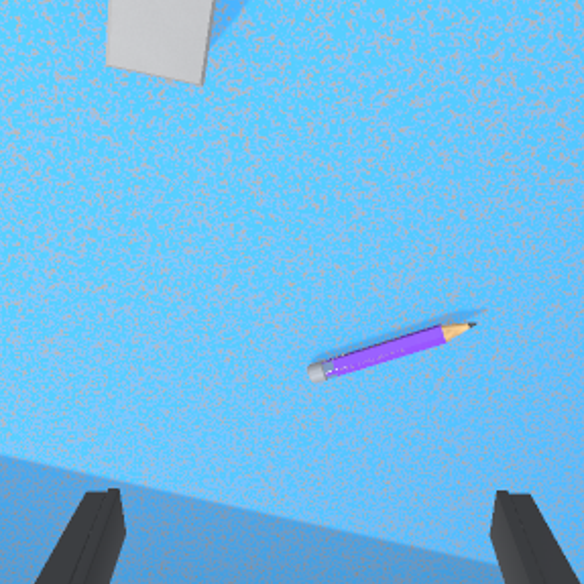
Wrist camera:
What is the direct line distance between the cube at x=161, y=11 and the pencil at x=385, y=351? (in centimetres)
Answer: 19.2 centimetres
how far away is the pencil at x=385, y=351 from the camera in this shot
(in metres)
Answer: 0.343 metres
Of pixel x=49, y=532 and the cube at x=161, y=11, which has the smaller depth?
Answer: the cube at x=161, y=11
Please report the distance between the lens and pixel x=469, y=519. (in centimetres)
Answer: 46.2 centimetres
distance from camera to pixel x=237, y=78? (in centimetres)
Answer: 26.1 centimetres
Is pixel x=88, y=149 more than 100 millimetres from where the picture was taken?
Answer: yes
